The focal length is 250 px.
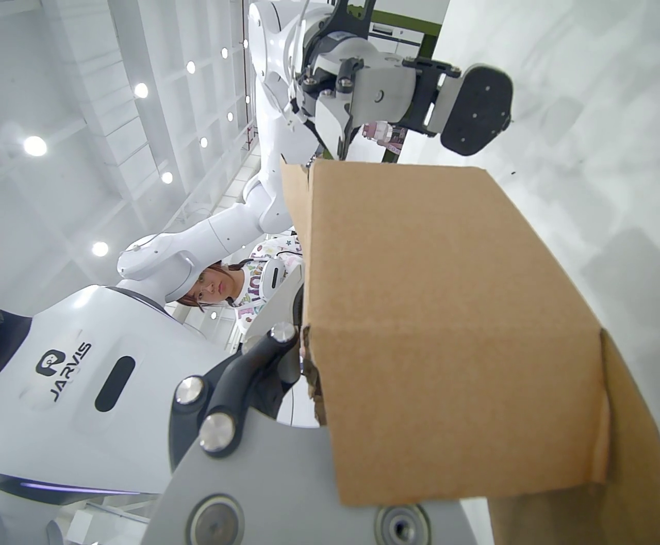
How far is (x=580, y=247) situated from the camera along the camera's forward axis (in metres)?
0.139

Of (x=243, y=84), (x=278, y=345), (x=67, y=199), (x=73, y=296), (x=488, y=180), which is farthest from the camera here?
(x=243, y=84)

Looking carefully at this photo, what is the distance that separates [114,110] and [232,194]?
9.474 feet

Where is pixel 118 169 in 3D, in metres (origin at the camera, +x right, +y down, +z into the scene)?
(-3.486, -1.516, 3.993)

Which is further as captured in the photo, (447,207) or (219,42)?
(219,42)

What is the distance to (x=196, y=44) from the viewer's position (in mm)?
4568

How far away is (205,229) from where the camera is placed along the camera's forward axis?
0.507 metres

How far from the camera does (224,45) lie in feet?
17.122

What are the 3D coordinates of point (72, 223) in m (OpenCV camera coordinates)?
(-3.986, -0.558, 3.654)

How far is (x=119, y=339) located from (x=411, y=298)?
0.411 meters

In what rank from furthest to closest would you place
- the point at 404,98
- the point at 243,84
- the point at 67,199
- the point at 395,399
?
the point at 243,84 > the point at 67,199 > the point at 404,98 > the point at 395,399

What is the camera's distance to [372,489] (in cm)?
5.0

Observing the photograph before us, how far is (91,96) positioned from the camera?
3.389 m

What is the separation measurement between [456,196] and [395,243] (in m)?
0.039

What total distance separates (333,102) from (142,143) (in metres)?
5.659

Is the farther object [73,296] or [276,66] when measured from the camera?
[73,296]

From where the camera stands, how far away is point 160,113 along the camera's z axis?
13.930 feet

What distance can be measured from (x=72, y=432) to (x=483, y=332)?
0.427 metres

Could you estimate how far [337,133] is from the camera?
5.81 inches

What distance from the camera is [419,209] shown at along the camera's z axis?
0.296 feet

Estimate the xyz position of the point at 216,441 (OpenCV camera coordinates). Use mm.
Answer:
(-25, 42, 54)

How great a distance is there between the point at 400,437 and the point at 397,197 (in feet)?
0.252
